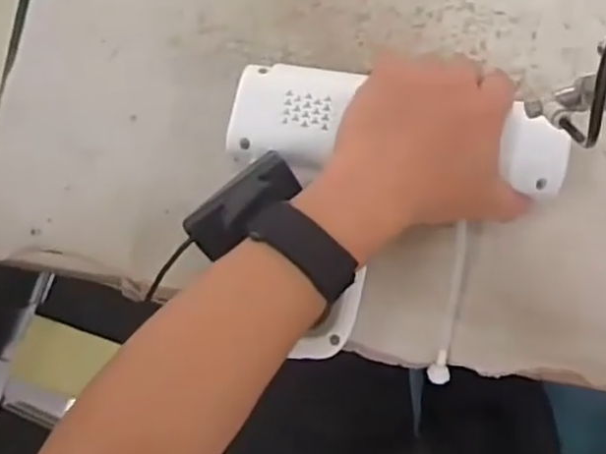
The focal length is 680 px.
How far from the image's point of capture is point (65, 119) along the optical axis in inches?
19.38

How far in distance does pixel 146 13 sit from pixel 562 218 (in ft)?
1.082

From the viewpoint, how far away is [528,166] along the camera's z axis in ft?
1.368

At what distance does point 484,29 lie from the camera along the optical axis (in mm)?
482

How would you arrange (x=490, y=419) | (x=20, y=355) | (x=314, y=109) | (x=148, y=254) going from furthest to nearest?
(x=20, y=355) → (x=490, y=419) → (x=148, y=254) → (x=314, y=109)

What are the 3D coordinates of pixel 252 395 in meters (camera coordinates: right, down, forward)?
(-0.027, 0.090, 0.365)

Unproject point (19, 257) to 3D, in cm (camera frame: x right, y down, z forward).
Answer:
(-20.2, 2.2, 48.8)

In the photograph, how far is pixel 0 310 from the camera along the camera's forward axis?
3.775 feet

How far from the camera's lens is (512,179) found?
0.418 m

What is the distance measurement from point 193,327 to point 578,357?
10.37 inches

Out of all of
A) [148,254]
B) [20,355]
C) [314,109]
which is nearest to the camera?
[314,109]

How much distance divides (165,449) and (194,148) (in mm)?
221

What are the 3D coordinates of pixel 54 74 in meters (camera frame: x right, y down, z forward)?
(-0.180, -0.111, 0.495)

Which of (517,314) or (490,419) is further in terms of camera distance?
(490,419)

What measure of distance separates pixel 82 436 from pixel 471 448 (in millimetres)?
430

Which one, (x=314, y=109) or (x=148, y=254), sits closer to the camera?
(x=314, y=109)

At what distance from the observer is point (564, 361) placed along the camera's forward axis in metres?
0.452

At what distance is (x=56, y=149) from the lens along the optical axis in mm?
489

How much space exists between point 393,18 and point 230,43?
0.118 metres

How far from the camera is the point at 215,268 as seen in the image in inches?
14.39

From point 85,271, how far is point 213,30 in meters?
0.196

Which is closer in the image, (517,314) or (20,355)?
(517,314)

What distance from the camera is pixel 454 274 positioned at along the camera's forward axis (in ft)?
1.472
